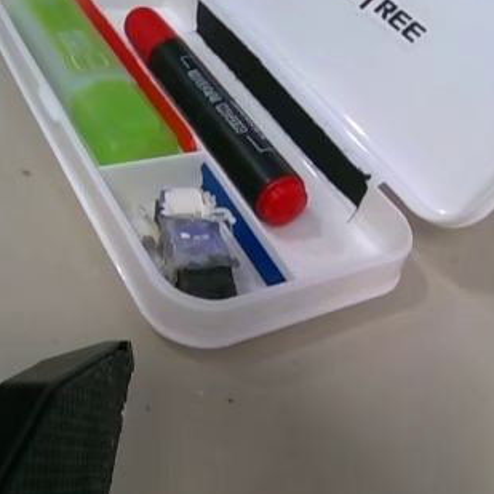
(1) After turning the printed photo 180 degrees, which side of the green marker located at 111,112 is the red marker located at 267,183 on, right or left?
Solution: left
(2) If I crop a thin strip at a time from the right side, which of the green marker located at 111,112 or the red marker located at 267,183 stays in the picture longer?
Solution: the green marker
